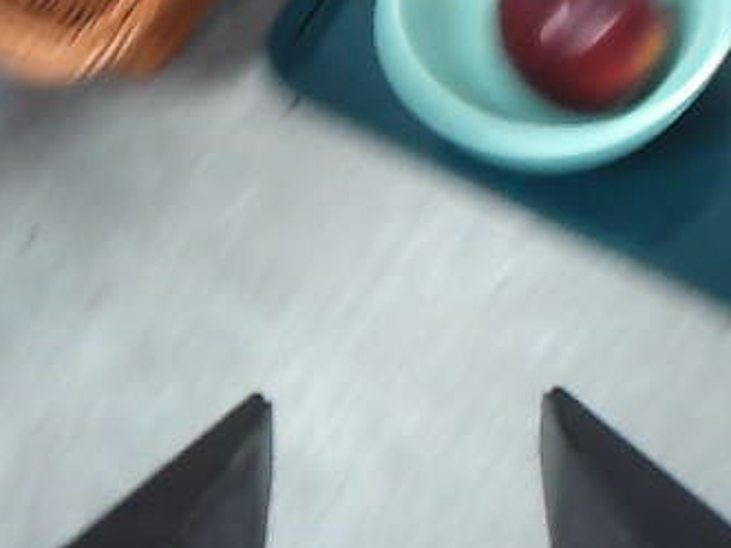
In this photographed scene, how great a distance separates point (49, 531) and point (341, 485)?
10.9 cm

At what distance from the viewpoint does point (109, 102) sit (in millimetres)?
431

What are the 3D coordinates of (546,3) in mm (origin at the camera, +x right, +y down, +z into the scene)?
(61, -91, 325)

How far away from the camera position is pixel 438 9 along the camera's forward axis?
36.3 cm

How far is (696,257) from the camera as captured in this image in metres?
0.342

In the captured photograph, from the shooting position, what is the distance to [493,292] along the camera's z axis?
0.361 m

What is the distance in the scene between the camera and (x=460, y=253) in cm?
36.9

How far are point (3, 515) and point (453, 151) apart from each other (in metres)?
0.214

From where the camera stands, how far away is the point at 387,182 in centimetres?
38.6

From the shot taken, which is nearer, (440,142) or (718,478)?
(718,478)

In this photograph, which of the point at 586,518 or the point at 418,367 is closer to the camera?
the point at 586,518

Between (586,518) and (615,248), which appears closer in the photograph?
(586,518)

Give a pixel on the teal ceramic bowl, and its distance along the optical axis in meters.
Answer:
[440,1], 0.364 meters

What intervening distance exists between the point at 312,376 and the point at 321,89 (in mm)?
118

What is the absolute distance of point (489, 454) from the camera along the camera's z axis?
1.125ft

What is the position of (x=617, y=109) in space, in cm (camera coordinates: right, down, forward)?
(9.1, -5.9, 35.2)

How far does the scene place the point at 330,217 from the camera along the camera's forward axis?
387 millimetres

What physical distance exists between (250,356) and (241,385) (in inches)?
0.43
